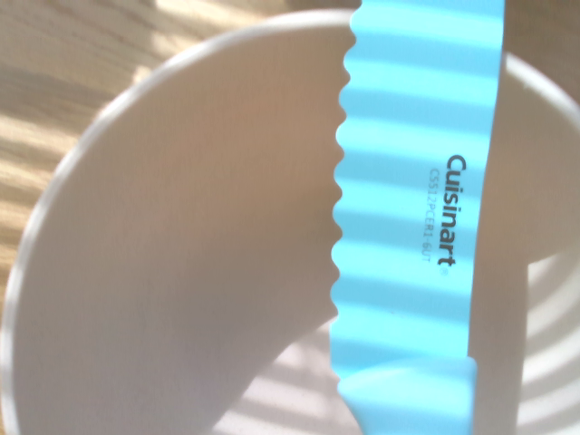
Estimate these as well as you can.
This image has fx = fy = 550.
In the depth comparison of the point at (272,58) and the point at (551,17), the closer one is the point at (272,58).
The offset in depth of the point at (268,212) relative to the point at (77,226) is 2 in.
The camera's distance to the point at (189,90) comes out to 6 in.
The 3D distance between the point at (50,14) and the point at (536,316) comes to 9 in.
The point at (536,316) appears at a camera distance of 8 in.
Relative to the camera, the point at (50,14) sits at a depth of 9 in.
